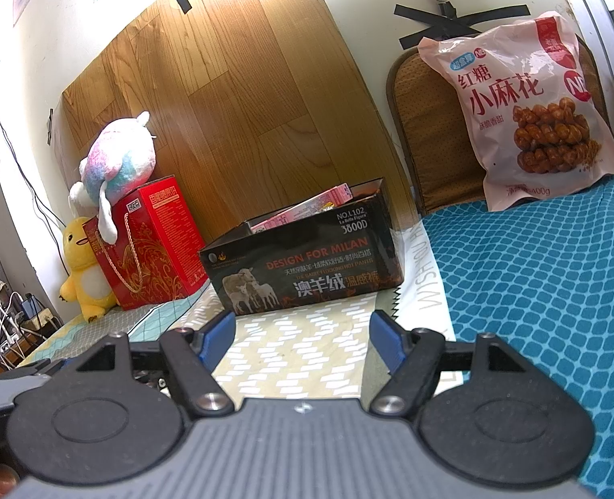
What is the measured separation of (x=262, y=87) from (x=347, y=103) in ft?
0.390

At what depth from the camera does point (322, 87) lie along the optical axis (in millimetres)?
332

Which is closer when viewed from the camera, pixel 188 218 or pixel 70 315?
pixel 188 218

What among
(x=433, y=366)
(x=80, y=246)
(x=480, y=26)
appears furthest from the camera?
(x=80, y=246)

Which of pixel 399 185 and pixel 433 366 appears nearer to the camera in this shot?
pixel 433 366

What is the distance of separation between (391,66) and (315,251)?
247 mm

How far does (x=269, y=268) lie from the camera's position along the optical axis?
0.273m

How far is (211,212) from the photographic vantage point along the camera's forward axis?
0.492 metres

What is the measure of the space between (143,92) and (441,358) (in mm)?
584

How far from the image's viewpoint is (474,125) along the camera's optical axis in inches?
10.64

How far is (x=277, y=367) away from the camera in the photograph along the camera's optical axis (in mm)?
211

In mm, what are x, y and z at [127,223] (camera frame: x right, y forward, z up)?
(-302, 442, 43)

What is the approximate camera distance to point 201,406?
56 mm

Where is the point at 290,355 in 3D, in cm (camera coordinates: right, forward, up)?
(-1.2, 21.9, -8.1)

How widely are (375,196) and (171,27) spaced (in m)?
0.451

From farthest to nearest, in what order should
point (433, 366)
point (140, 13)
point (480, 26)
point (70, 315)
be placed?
point (70, 315), point (140, 13), point (480, 26), point (433, 366)

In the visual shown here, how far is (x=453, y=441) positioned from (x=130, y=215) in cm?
51.3

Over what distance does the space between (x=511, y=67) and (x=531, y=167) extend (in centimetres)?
10.6

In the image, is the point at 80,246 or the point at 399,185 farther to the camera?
the point at 80,246

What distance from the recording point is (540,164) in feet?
0.736

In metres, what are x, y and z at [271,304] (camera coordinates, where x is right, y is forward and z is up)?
(-0.035, 0.289, -0.054)

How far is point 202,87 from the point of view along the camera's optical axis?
39.4cm

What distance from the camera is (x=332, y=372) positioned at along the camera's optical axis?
0.184 m
